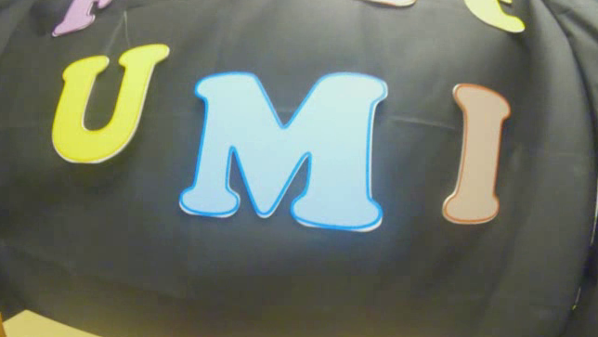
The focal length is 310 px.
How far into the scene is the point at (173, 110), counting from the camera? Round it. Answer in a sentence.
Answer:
Relative to the camera, the point at (173, 110) sits at a depth of 21in.
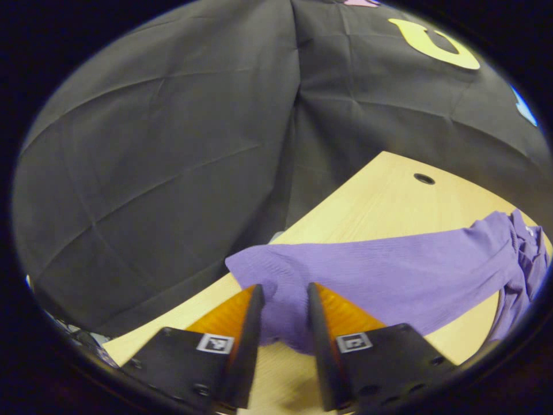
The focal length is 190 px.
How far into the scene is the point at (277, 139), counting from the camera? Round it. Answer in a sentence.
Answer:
Relative to the camera, the point at (277, 139) sits at a depth of 27in.
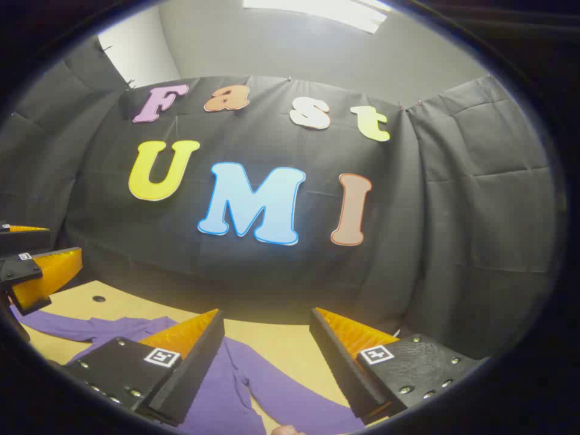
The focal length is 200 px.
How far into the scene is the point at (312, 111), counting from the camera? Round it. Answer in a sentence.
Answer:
Relative to the camera, the point at (312, 111) sits at a depth of 31in.
